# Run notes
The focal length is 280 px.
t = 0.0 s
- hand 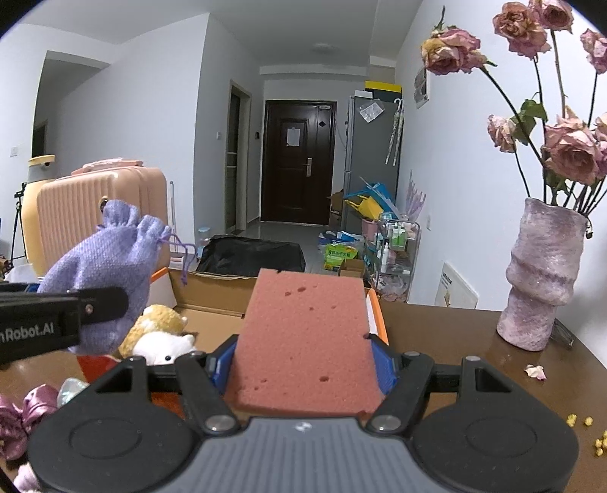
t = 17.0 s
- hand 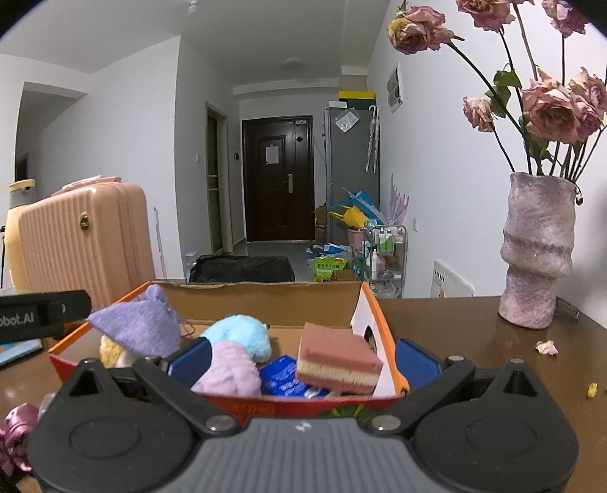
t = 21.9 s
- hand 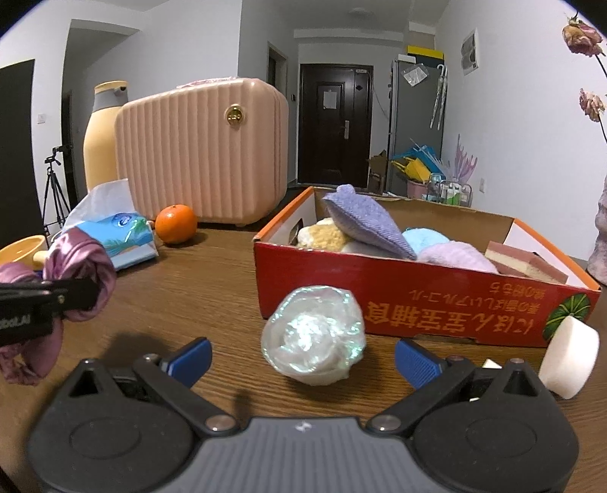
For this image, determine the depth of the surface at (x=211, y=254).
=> 1.2ft
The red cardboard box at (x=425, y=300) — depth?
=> 0.6ft
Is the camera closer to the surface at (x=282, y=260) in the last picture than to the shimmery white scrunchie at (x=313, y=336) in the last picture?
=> no
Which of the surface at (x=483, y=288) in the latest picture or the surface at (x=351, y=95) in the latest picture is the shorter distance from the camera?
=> the surface at (x=483, y=288) in the latest picture
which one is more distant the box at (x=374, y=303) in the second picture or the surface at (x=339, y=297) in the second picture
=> the surface at (x=339, y=297) in the second picture
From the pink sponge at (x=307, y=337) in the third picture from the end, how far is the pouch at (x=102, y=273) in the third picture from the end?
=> 0.4ft
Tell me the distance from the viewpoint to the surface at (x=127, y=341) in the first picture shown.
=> 0.9ft
